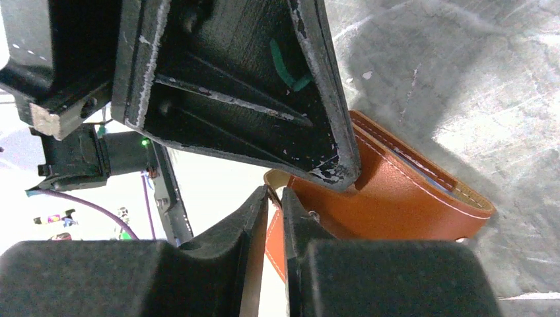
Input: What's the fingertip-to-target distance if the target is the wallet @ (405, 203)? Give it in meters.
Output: 0.066
